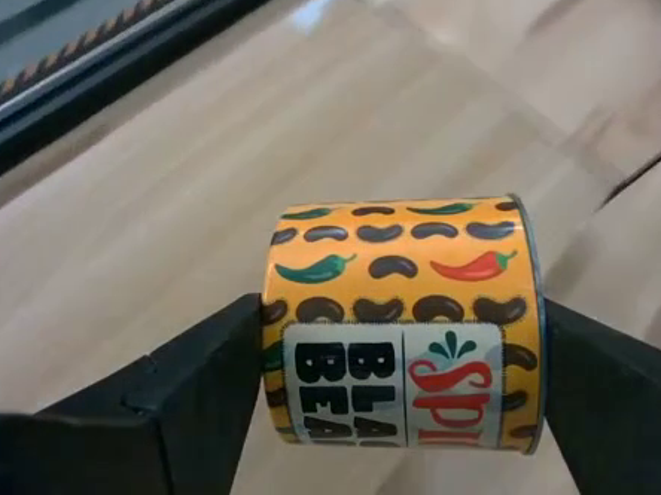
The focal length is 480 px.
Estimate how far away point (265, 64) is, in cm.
25.7
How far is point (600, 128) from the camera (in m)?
0.317
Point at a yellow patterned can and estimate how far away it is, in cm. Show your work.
Pixel: (404, 317)
Endpoints: (262, 324), (544, 324)
Span in pixels = 544 - 262 = 282 px
Real span ≈ 5.4 cm
Distance from the camera = focal length · real span / span in pixels = 480 · 5.4 / 282 = 9.2 cm
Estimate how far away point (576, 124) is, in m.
0.316
